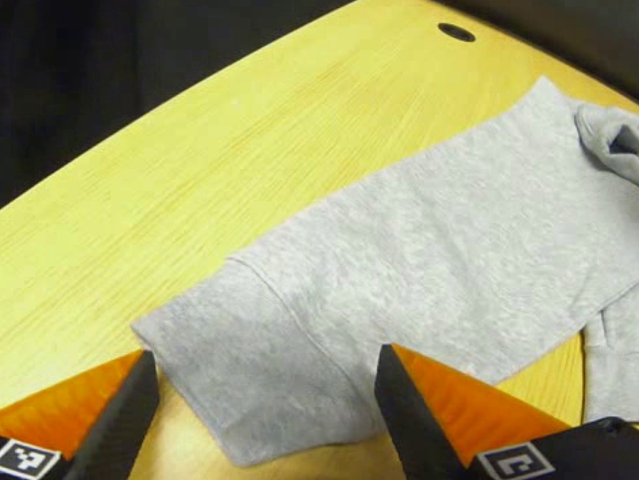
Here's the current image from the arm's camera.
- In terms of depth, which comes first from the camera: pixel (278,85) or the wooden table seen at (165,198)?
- The wooden table seen at (165,198)
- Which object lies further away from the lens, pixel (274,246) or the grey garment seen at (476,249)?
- The grey garment seen at (476,249)
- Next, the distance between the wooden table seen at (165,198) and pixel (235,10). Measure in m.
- About 0.534 metres
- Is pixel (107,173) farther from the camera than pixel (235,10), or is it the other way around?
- Pixel (235,10)
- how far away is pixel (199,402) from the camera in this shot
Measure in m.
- About 0.161 metres
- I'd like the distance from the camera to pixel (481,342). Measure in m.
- About 0.213 metres
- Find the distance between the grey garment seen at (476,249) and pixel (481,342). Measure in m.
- About 0.069 metres
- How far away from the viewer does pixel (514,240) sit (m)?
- About 0.266 metres
